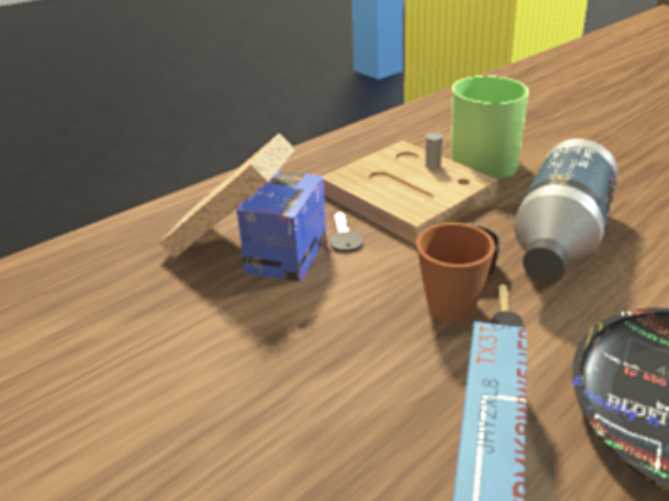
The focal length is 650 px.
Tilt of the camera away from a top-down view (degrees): 55
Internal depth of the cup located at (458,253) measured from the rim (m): 0.048
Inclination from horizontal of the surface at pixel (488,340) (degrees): 0
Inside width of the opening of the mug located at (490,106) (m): 0.070
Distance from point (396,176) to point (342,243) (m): 0.101
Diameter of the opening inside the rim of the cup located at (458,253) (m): 0.049
